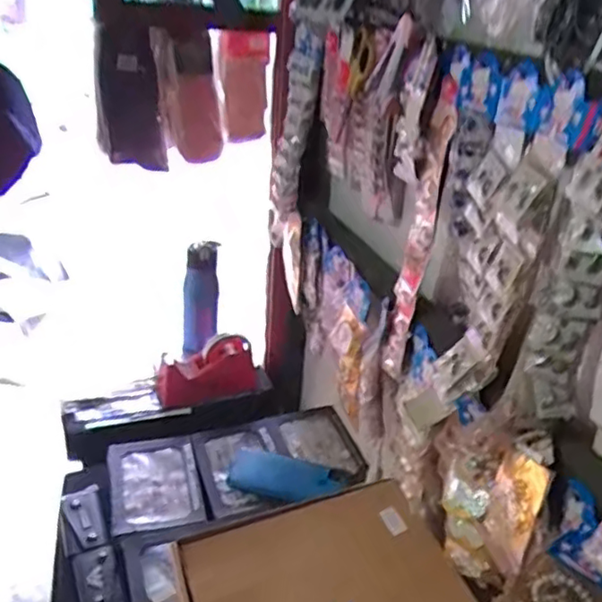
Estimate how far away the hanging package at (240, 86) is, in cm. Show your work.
Opposite edges: (243, 31), (243, 142)
Physical span: about 19.7 cm
Span in the image = 142 - 31 = 111 px
Focal length: about 630 px
Depth = focal length * physical span / span in the image = 630 * 19.7 / 111 = 111.8 cm
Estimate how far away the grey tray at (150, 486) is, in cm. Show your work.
Opposite edges: (110, 491), (198, 477)
Physical span: about 12.3 cm
Span in the image = sqrt((198 - 110)^2 + (491 - 477)^2) = 89 px
Depth = focal length * physical span / span in the image = 630 * 12.3 / 89 = 87.1 cm
